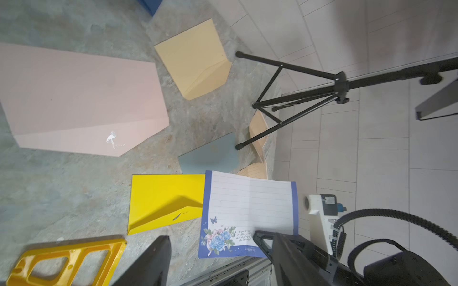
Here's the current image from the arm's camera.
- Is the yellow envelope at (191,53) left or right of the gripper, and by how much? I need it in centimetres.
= 7.8 to the left
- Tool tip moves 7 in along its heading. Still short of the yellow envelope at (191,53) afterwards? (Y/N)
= Y
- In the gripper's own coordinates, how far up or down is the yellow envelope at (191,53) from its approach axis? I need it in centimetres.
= 11.1 up
